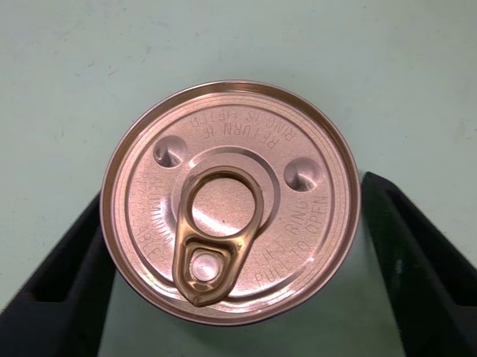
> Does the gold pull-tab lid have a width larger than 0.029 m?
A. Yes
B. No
B. No
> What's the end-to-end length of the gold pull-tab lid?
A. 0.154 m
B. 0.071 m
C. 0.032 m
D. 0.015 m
C. 0.032 m
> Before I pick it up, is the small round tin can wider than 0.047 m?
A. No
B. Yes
B. Yes
